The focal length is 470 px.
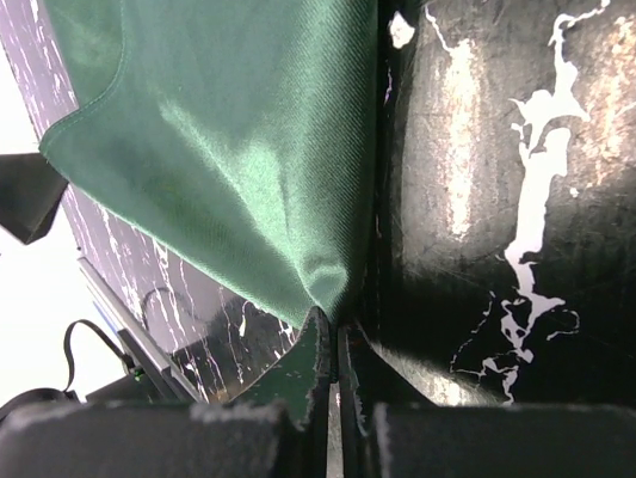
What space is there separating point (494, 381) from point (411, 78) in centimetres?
7.2

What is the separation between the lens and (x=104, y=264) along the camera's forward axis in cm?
51.9

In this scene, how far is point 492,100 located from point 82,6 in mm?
229

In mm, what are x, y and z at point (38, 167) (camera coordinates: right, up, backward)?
(-176, 45, -304)

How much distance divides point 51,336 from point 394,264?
0.748m

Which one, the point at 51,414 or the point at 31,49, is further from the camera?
the point at 31,49

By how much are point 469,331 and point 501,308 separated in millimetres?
13

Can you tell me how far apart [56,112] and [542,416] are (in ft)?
1.595

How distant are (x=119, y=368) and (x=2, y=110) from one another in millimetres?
424

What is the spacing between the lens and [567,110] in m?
0.075

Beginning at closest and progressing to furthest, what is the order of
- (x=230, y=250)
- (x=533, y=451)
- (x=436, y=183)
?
(x=533, y=451) → (x=436, y=183) → (x=230, y=250)

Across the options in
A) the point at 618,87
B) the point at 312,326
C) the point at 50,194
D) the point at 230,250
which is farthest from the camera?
the point at 50,194

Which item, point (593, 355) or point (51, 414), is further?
point (593, 355)

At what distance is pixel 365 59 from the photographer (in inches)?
4.10

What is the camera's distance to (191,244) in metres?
0.204

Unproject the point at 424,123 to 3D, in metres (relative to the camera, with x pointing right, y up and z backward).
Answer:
(0.023, 0.025, -0.100)

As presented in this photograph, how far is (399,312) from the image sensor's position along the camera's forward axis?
129mm

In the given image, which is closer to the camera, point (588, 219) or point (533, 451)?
point (533, 451)

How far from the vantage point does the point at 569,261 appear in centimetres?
8.3

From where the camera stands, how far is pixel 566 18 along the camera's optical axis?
71 millimetres

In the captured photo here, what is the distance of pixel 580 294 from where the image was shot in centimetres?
8.3

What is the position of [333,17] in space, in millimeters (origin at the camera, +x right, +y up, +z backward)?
(3, 48, -103)

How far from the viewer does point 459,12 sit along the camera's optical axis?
0.085 meters
